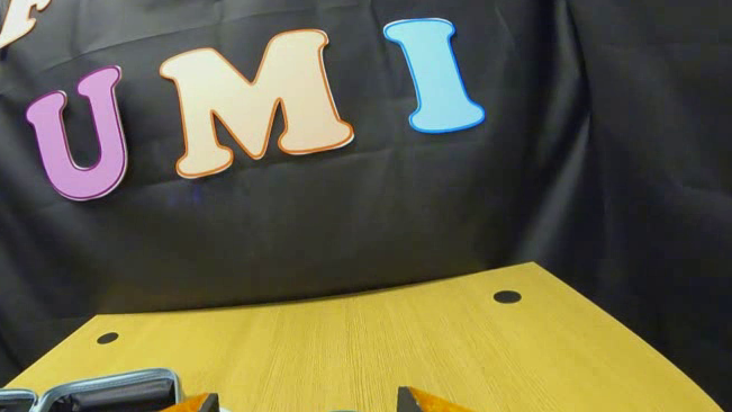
Question: What's the distance to the wooden table at [372, 346] from the camera position (centimeters)? Digits only.
Answer: 56.2

Question: For pixel [247, 93] and pixel [551, 316], which is farther from the camera?
Answer: pixel [247, 93]

Question: What distance separates pixel [201, 373] from the camera (centimeters)? Digits only.
Answer: 49.0

Question: Find the depth of pixel [350, 114]. Give it in centimeters. Digits only.
Answer: 72.4

Question: Would pixel [70, 185] be more than 45 cm from the camera in this shot?
Answer: Yes.

